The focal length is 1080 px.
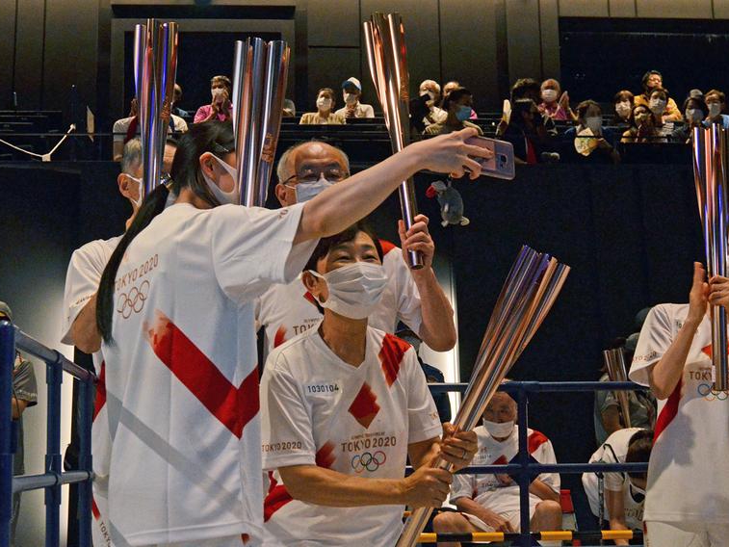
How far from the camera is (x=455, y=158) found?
2.26 meters

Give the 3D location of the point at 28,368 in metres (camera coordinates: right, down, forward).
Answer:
(-1.80, 0.51, 5.86)

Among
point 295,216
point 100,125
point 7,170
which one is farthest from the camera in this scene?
point 100,125

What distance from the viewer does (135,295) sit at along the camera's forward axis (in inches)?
96.0

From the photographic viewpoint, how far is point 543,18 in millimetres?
17074

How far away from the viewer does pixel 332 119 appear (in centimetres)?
1217

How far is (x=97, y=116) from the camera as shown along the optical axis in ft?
52.8

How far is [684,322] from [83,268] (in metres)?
2.26

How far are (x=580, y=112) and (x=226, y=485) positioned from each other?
1024cm

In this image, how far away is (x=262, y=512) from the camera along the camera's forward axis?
2.40 meters

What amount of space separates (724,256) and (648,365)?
21.4 inches

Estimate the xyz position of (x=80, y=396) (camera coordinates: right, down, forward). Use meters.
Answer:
(-1.03, 0.44, 3.94)

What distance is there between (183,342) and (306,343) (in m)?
0.99

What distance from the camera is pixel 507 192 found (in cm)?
1125

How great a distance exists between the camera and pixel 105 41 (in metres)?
16.5

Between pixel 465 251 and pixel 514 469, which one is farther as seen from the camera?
pixel 465 251

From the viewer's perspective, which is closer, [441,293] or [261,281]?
[261,281]

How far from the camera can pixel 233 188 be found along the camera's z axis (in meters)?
2.66

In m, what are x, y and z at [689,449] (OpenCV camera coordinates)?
(1.23, 0.66, 4.07)

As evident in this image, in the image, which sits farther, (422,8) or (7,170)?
(422,8)

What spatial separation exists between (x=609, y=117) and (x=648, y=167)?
3.20m

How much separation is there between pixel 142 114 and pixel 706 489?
8.22 feet

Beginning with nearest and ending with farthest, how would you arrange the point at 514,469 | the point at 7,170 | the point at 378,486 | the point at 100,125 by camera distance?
the point at 378,486, the point at 514,469, the point at 7,170, the point at 100,125
